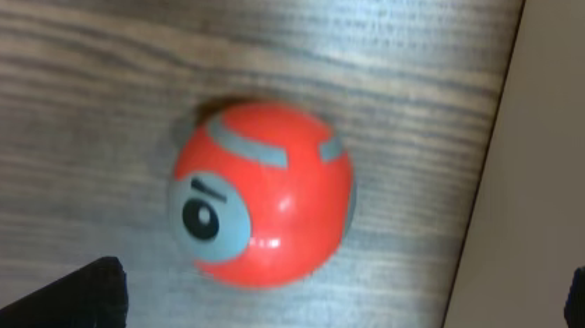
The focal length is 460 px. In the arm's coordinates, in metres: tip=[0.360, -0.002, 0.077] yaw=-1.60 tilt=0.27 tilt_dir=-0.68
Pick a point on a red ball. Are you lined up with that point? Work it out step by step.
Red ball: at (261, 191)
Going straight down, the gripper lands at: (326, 213)
Gap right in the picture ≈ -0.018 m
Gap up in the picture ≈ 0.007 m
Picture right, in the arm's axes = (cos(yaw), sin(yaw)) = (cos(-1.60), sin(-1.60)) = (-0.029, -1.000)
Picture up, in the arm's axes = (-sin(yaw), cos(yaw)) = (1.000, -0.029)
Move = gap right · picture right + gap up · picture up = -0.018 · (-0.029, -1.000) + 0.007 · (1.000, -0.029) = (0.008, 0.018) m
New position = tip + move = (0.360, -0.002) + (0.008, 0.018) = (0.368, 0.016) m
Distance to move = √(0.008² + 0.018²) = 0.01970 m
Lined up (within 0.02 m)? 0.01970 < 0.02, so yes
